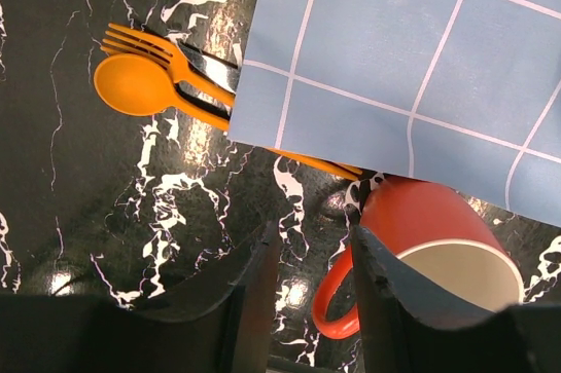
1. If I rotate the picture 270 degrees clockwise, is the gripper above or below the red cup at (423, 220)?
Below.
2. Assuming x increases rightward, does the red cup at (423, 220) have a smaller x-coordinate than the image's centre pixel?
No.
